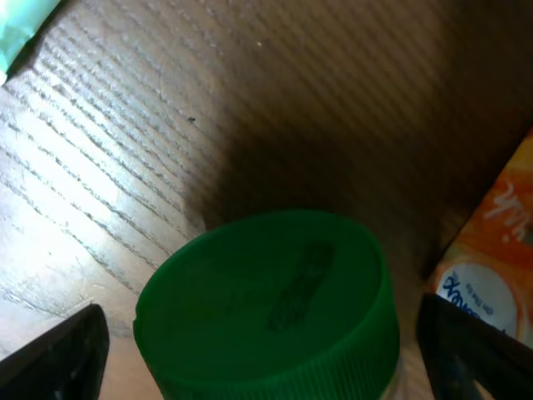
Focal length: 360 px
In this image, is the orange packet less than 10 cm from the tips of the fingers? -> yes
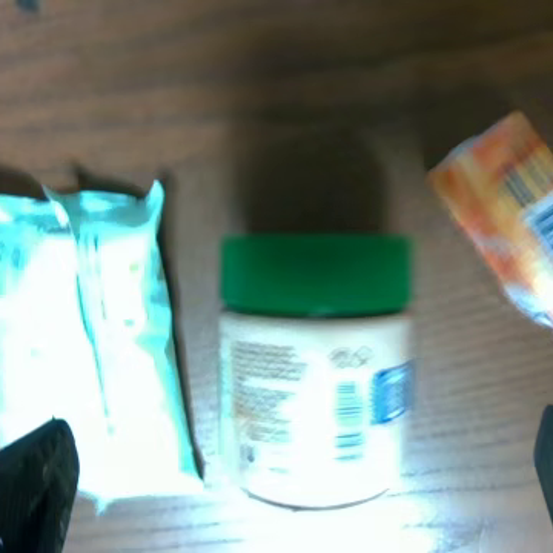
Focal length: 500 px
In this image, is the orange packet near x=501, y=182 less than 7 cm from the tips of the fingers? -> no
